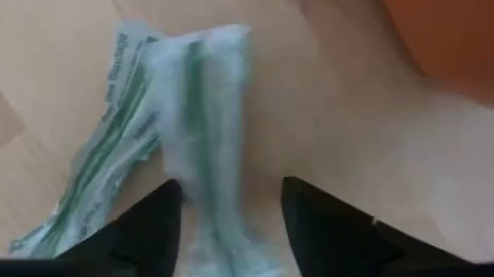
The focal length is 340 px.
For the jaws to point directly at the white packet located at (198, 62), the camera frame direction is up.
The off-center distance of the white packet located at (198, 62) from the gripper centerline is 0.4 inches left.
